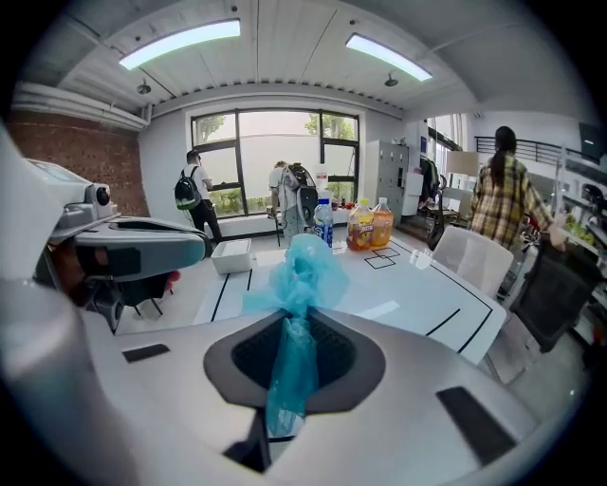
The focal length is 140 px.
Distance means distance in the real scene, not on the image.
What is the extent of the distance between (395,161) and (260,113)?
2954 mm

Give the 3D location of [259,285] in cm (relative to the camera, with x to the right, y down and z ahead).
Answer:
(-12.0, 14.0, 39.7)

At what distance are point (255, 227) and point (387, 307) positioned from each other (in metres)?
2.805

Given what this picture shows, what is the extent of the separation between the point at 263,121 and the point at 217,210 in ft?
6.763

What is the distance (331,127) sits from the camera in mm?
2660

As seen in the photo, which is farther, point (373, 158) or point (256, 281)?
point (373, 158)

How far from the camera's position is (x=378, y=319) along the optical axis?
0.267m

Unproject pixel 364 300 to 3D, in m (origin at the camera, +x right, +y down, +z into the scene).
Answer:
(0.162, 0.159, 0.324)

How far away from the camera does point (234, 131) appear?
90.41 inches

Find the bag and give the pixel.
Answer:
(303, 274)

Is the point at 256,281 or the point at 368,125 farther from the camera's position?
the point at 368,125

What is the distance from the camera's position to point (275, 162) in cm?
272.3

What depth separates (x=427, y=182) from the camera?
2853 millimetres

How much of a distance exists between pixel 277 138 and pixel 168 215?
2.722 meters

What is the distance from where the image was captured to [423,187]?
2915 millimetres

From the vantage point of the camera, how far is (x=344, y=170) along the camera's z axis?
10.366ft

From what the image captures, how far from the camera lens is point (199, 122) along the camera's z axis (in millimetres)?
2038
